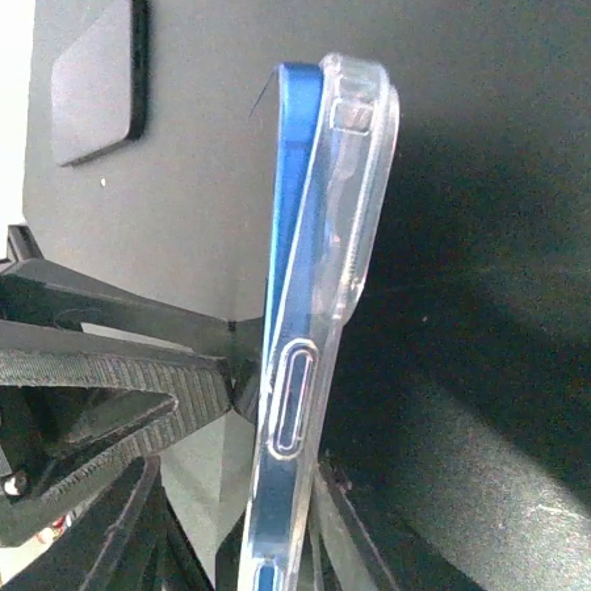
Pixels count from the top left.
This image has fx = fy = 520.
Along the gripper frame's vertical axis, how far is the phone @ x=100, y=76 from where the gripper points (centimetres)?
up 6.0 centimetres
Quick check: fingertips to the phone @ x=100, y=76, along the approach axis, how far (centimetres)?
~23.5 centimetres
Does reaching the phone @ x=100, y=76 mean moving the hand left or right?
left
